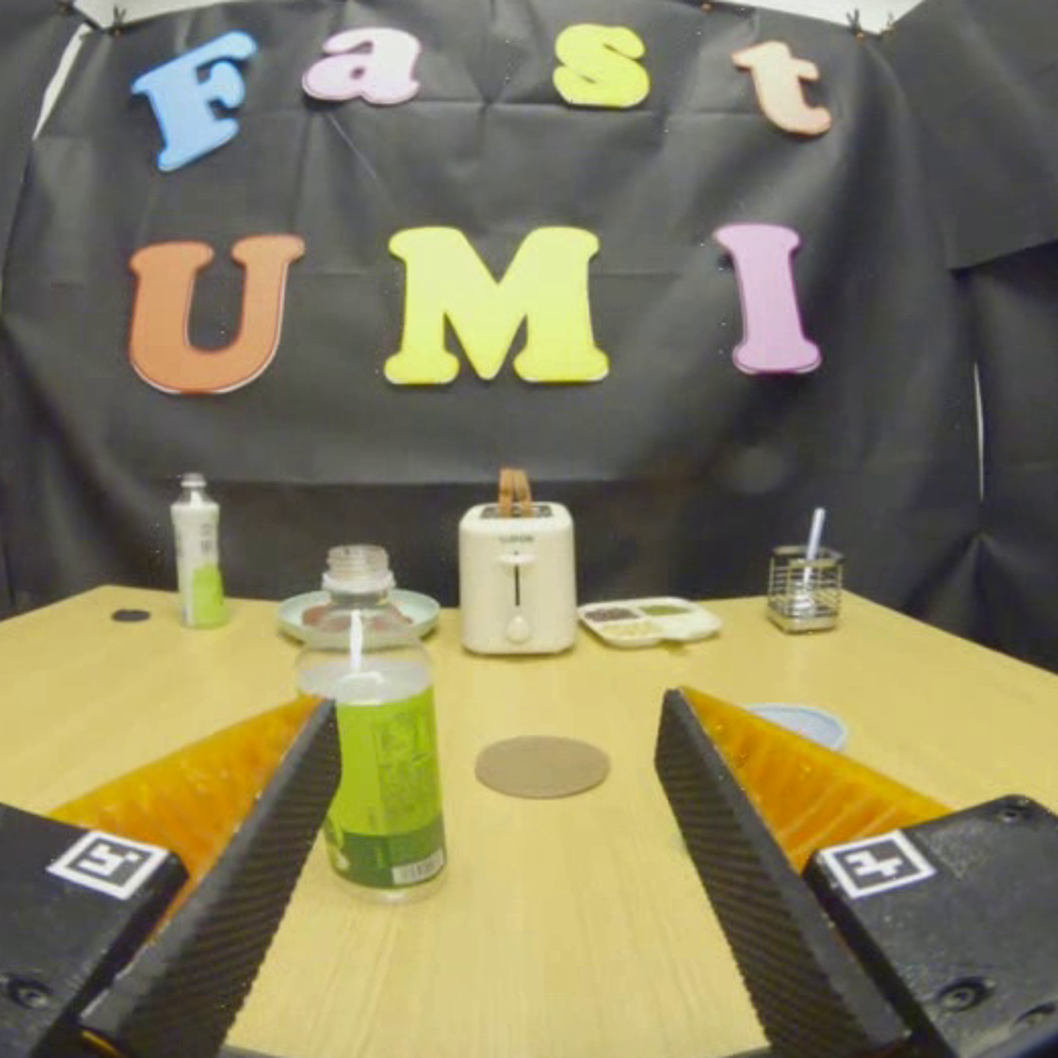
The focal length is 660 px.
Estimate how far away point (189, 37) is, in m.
1.03
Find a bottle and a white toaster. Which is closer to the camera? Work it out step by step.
Bottle: at (378, 752), depth ≈ 23.4 cm
White toaster: at (514, 577), depth ≈ 67.6 cm
Compare the depths: 23.4 < 67.6
Closer to the camera: bottle
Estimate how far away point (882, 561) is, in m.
0.95
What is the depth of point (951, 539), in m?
0.94
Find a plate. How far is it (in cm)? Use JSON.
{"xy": [293, 610], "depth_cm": 76.4}
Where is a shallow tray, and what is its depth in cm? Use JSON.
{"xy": [650, 624], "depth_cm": 72.4}
